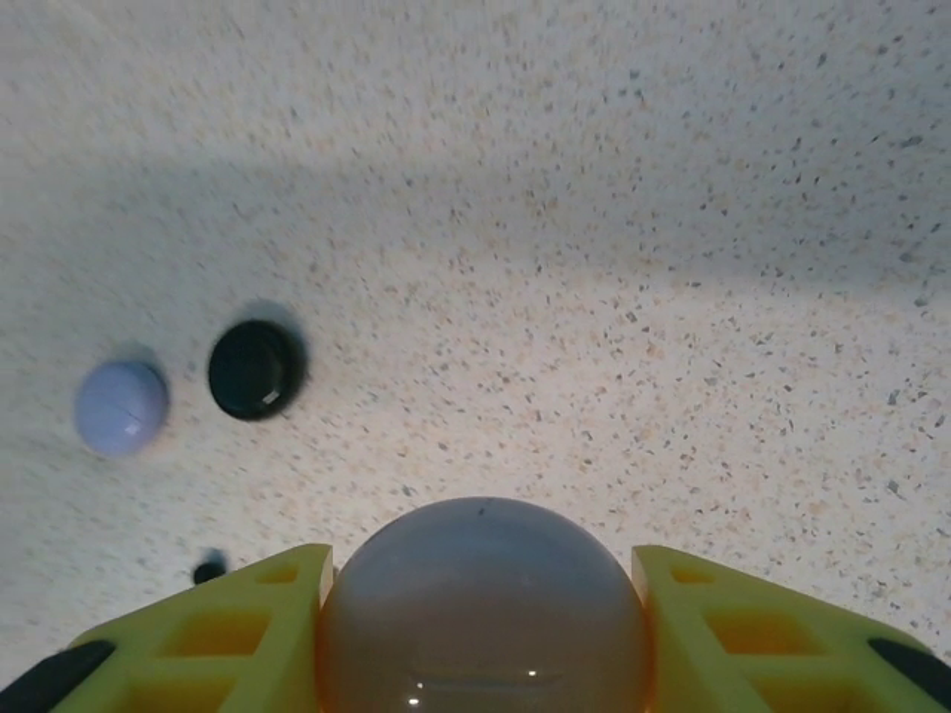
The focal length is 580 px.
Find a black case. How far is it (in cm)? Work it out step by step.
Location: (256, 370)
Opposite edges: (255, 320), (255, 419)
Size in the image = 419 - 320 = 99 px
True size: about 4.7 cm
Distance = focal length * true size / size in the image = 580 * 4.7 / 99 = 27.5 cm
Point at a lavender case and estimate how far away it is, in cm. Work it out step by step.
Location: (124, 409)
Opposite edges: (121, 360), (121, 455)
Size in the image = 455 - 360 = 95 px
True size: about 4.9 cm
Distance = focal length * true size / size in the image = 580 * 4.9 / 95 = 29.9 cm
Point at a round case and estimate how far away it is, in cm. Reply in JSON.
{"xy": [483, 626], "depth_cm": 7.3}
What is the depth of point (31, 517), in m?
0.325
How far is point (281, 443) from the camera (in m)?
0.282
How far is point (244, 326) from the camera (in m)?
0.274
